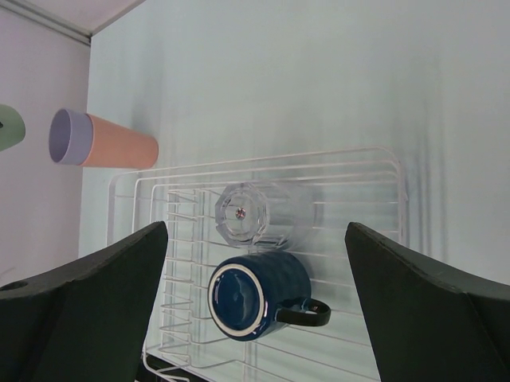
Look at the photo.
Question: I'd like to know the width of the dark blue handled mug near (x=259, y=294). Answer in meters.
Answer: Approximately 0.075 m

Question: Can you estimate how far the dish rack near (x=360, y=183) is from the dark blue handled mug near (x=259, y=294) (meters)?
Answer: Approximately 0.167 m

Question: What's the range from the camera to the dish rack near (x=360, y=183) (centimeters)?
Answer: Approximately 35.2 cm

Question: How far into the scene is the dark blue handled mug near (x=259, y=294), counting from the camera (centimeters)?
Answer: Approximately 29.3 cm

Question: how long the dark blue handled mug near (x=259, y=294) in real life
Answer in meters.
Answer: Approximately 0.113 m

